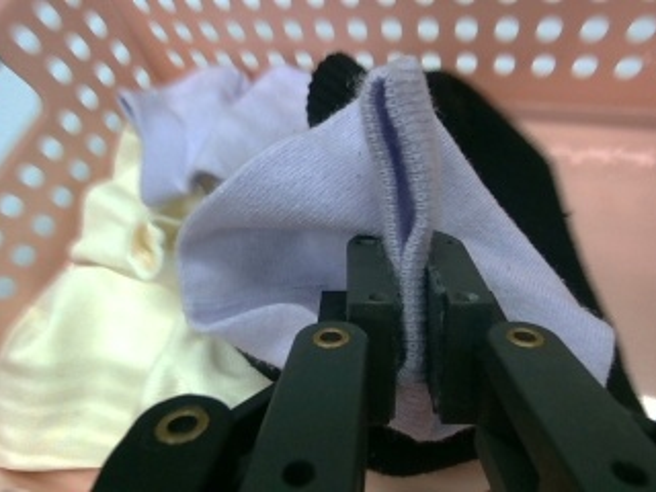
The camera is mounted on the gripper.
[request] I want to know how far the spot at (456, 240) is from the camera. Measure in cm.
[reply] 9.5 centimetres.
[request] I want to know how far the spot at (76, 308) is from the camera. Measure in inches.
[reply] 7.2 inches.
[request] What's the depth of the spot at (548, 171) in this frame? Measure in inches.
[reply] 6.4 inches.
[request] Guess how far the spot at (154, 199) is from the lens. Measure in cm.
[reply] 16.9 centimetres.
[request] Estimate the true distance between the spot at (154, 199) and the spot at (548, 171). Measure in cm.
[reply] 14.7 centimetres.
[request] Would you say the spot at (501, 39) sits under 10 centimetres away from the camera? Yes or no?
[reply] No.
